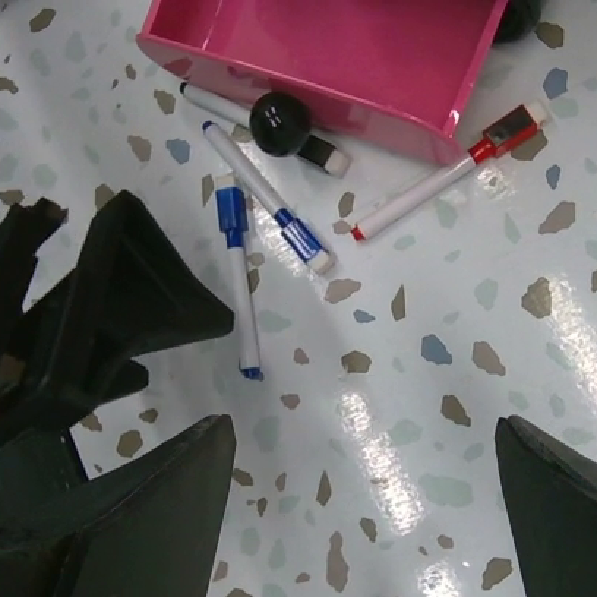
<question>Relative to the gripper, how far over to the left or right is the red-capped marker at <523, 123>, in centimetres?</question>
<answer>7.6 to the right</answer>
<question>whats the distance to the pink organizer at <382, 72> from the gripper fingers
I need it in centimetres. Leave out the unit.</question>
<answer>21.8</answer>
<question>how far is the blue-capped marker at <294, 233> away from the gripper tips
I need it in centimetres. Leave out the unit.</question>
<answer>17.8</answer>
